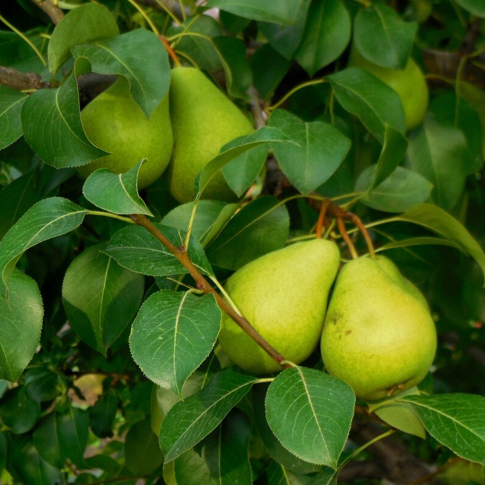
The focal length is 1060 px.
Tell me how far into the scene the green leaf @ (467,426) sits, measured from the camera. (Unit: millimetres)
approximately 659 mm
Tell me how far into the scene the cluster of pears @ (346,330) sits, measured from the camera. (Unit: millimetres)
approximately 676 mm
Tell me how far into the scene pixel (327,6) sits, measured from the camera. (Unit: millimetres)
approximately 880 mm
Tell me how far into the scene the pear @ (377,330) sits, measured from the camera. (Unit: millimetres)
approximately 669 mm
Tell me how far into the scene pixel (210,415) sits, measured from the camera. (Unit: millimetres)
approximately 648 mm
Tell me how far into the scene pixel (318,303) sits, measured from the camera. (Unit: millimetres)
approximately 705 mm
